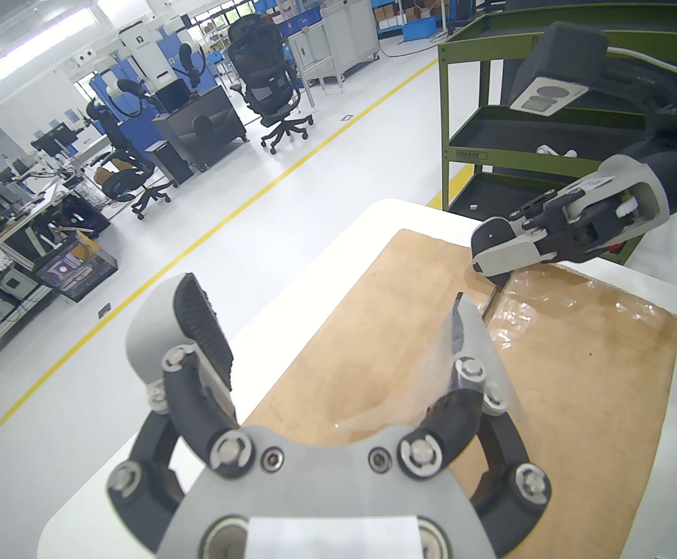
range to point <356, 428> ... 0.19 meters
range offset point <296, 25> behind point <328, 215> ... 1.08 meters
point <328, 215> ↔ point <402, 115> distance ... 1.49 meters
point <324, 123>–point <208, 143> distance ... 1.48 meters
